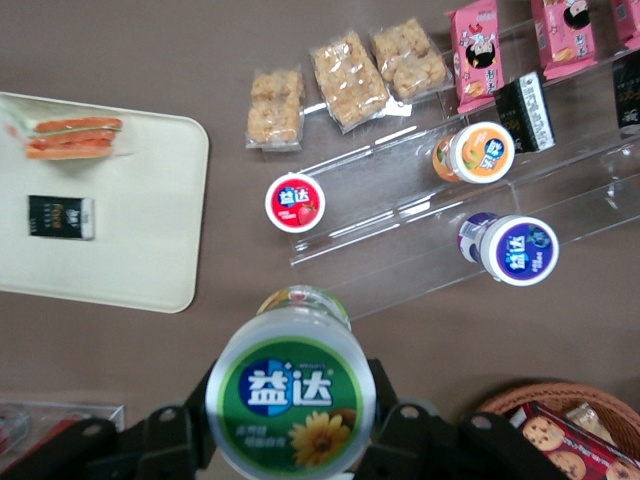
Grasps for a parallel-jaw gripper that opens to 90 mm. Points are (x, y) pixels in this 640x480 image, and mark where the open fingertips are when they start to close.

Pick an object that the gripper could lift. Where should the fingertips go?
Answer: [[243, 108], [312, 112]]

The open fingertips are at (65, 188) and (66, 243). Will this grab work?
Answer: Yes

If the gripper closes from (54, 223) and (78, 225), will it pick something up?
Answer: No

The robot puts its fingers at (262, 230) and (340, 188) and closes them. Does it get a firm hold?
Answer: Yes

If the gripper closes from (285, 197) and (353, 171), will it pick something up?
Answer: No

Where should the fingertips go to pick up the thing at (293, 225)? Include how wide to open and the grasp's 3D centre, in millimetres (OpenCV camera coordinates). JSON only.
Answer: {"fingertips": [[285, 166], [309, 238]], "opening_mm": 75, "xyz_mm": [-26, -37, 383]}

